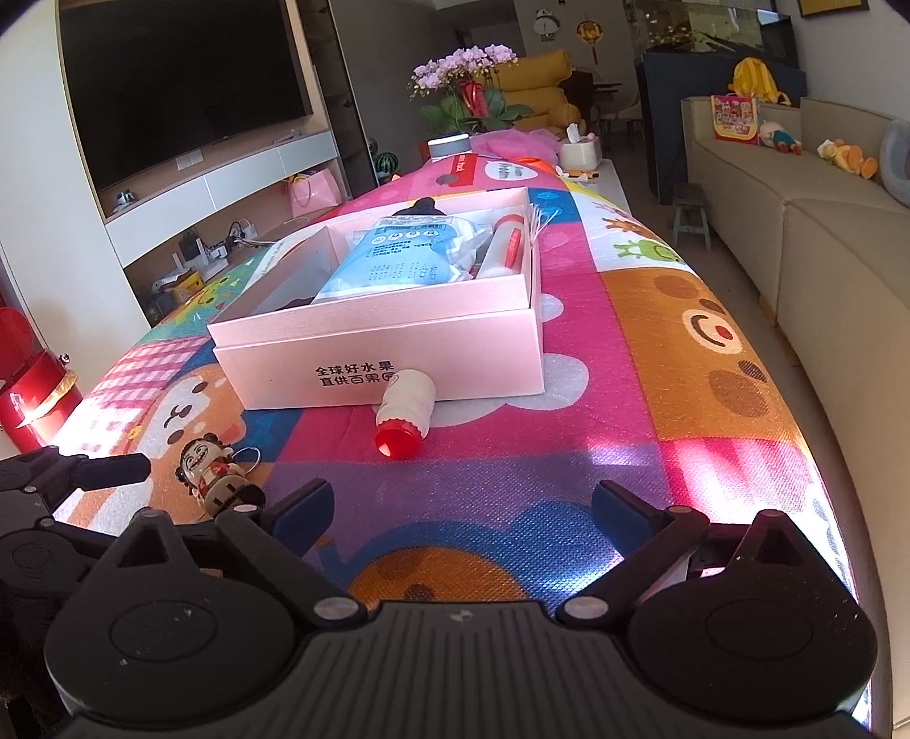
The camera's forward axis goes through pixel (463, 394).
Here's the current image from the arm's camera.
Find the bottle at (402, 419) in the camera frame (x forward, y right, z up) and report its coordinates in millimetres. [194, -27, -17]
